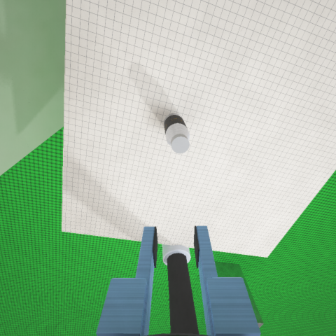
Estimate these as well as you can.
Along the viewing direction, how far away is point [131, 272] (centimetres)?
around 201.0 cm

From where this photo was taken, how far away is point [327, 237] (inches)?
around 76.4 in

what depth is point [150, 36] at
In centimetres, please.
around 34.5 cm

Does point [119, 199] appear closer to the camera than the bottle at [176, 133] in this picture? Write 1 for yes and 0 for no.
0

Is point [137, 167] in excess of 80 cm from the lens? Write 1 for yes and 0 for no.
0

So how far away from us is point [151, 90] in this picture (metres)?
around 0.389 m

